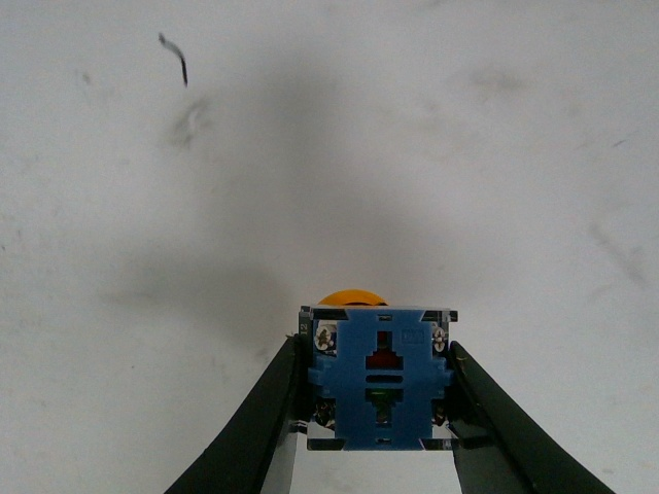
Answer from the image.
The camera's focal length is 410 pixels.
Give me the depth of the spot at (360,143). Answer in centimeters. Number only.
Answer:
22.1
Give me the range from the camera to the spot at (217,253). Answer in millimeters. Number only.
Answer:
201
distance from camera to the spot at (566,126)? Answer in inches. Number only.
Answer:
9.2
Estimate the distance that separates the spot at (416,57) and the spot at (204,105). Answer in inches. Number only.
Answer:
4.9
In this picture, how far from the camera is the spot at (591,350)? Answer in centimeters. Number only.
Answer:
20.5
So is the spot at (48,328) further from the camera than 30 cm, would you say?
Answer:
no
